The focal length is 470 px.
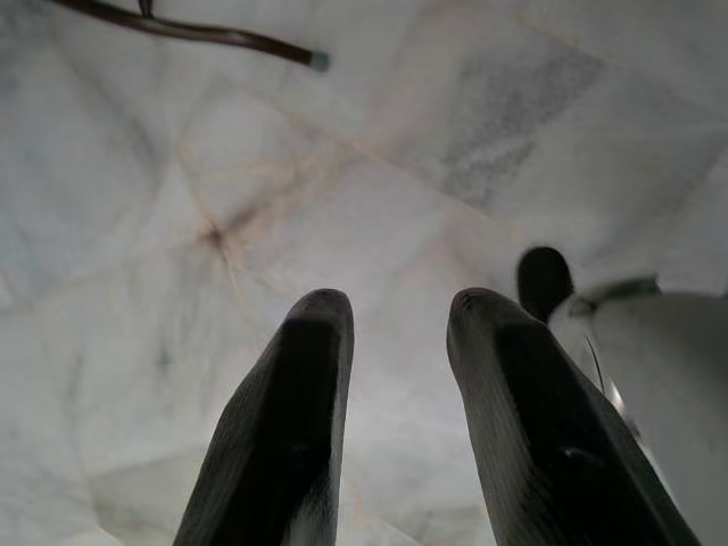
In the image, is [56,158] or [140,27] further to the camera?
[56,158]

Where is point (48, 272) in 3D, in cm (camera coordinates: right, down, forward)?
(-57.5, 0.1, 82.8)

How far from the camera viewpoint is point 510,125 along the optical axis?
0.647m

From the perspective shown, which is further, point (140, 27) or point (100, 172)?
point (100, 172)

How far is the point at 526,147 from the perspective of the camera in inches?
25.36

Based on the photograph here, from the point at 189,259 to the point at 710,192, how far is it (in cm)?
75.7

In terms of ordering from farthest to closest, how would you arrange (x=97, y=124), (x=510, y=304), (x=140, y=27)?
(x=97, y=124)
(x=140, y=27)
(x=510, y=304)

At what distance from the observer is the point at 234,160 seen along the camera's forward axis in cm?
72.0

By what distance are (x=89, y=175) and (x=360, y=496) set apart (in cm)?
71.4

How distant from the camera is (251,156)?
2.342ft

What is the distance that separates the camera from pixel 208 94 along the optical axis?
28.96 inches

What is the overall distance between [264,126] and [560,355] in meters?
0.705

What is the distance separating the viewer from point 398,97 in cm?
67.2

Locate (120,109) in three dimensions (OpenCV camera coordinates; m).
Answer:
(-0.434, -0.285, 0.807)

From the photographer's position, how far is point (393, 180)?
67.7cm

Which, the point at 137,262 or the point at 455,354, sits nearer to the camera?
the point at 455,354

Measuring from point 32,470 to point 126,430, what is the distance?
22.4cm

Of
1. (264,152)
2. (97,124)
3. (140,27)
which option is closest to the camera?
(140,27)

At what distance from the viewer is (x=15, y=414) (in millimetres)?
845

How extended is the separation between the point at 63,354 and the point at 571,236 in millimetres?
867

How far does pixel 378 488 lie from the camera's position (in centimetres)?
69.3

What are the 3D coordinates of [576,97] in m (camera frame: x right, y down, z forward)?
(0.288, -0.240, 0.632)

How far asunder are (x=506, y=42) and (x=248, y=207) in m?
0.447
